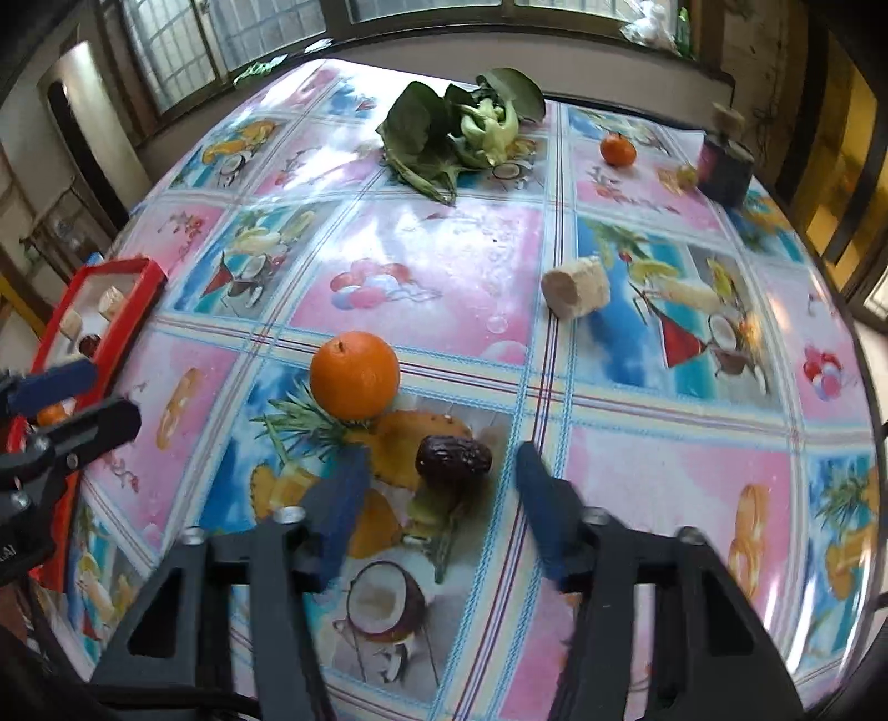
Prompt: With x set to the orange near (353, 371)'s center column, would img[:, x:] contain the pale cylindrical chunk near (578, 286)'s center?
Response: Yes.

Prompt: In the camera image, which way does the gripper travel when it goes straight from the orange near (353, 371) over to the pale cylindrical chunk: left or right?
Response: Right.

